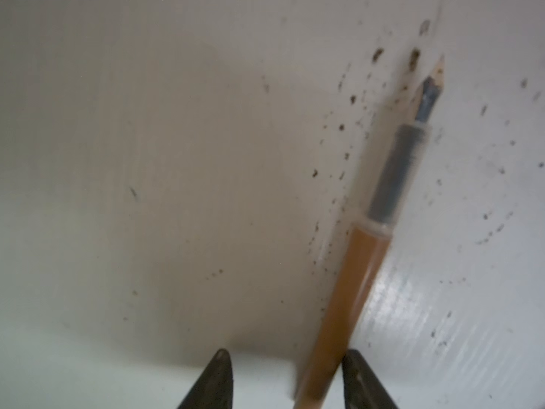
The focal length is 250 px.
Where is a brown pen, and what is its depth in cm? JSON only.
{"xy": [370, 237], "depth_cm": 7.9}
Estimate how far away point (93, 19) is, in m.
0.066
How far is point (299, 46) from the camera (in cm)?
6.8
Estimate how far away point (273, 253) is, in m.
0.086
